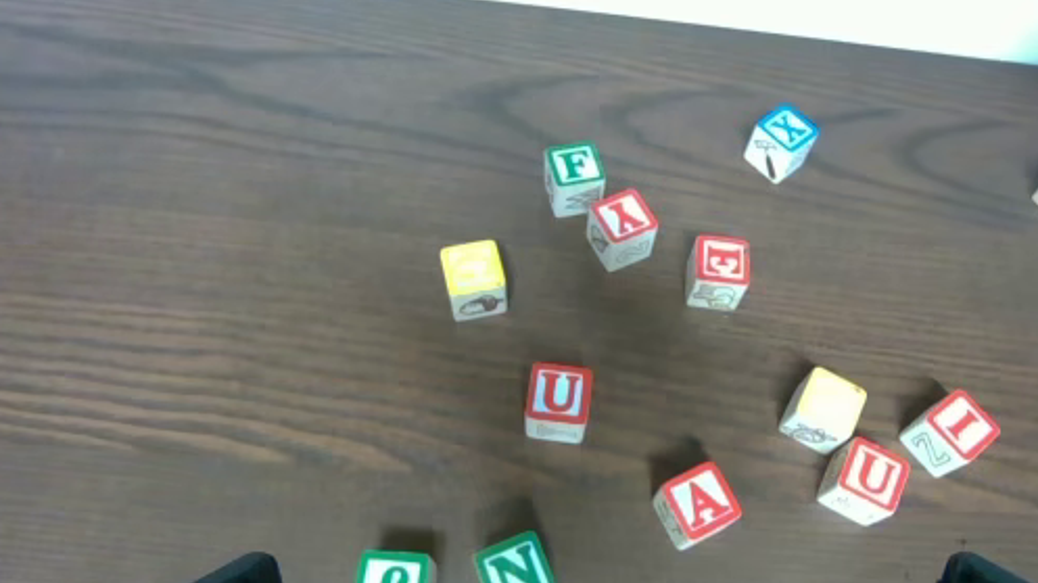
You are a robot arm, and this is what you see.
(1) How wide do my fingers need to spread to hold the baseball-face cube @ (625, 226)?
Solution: ~3.9 centimeters
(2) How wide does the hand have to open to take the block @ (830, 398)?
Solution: ~3.4 centimeters
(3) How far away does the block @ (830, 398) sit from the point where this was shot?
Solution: ~34.8 centimeters
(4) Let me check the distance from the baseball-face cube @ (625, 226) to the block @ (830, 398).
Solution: ~14.4 centimeters
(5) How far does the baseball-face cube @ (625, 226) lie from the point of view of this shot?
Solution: ~38.0 centimeters
